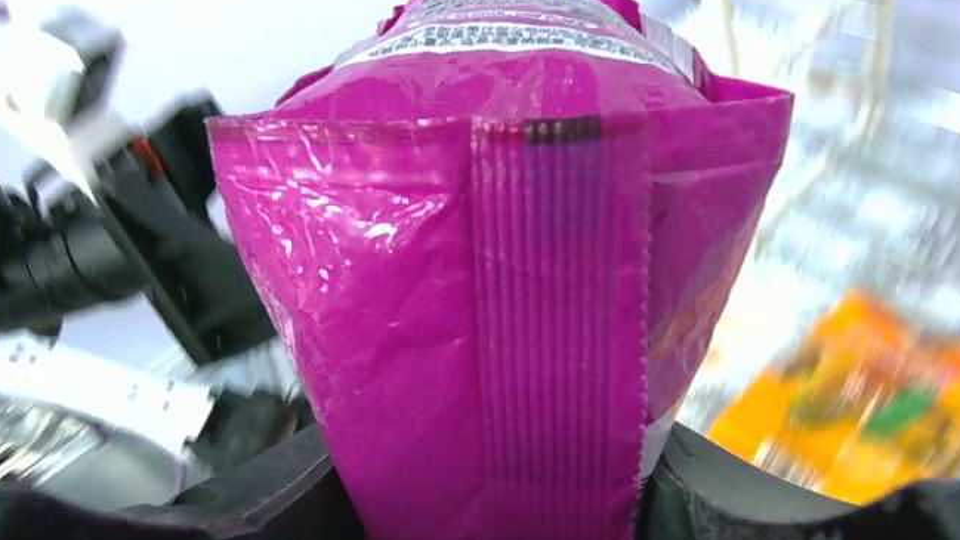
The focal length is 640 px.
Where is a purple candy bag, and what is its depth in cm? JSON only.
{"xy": [496, 184], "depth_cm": 6.1}
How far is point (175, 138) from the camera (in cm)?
32.8
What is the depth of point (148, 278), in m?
0.285
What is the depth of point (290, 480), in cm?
8.0
